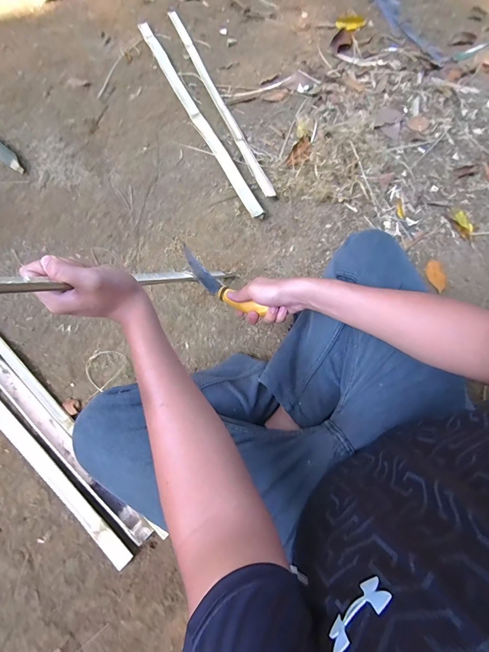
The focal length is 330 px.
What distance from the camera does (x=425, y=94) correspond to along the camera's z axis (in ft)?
3.521

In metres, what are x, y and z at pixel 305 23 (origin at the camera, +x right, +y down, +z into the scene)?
(0.228, -1.134, 1.243)

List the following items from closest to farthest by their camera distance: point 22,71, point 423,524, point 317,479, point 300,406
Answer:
point 423,524 < point 317,479 < point 300,406 < point 22,71

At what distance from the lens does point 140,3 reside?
1.262 m

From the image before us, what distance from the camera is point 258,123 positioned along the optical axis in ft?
3.331

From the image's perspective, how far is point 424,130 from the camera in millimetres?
1034

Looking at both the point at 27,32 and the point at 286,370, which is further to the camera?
the point at 27,32

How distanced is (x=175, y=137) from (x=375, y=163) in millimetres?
587

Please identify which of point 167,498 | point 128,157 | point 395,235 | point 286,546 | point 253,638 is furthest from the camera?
point 128,157

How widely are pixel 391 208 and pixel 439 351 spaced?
2.074 feet

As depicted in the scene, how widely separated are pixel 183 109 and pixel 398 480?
113.4 centimetres

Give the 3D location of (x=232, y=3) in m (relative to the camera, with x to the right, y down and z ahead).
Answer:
(-0.047, -1.234, 1.268)

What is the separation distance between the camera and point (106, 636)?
1.991 ft

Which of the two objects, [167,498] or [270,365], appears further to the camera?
[270,365]

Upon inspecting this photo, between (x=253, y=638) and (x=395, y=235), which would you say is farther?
(x=395, y=235)

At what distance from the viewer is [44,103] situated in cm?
103.5

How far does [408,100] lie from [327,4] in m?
0.573

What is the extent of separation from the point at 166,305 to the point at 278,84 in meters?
0.834

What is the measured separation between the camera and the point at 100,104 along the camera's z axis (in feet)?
3.468

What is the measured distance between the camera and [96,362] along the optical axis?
770 millimetres

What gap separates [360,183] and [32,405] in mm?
972

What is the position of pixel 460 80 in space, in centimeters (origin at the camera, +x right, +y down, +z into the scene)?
(72.4, -82.4, 111.3)

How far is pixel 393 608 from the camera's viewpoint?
179 millimetres
